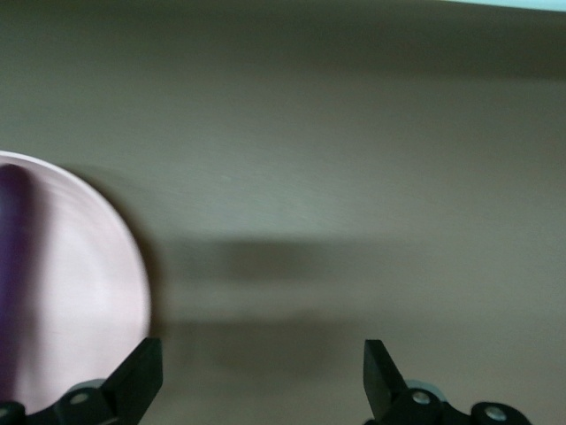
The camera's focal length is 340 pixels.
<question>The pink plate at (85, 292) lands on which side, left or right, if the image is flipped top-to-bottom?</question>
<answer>left</answer>
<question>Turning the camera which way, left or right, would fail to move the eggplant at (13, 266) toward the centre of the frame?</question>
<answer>right</answer>
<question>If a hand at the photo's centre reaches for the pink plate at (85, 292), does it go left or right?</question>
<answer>left</answer>
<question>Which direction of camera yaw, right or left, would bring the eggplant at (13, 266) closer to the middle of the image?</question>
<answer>left</answer>
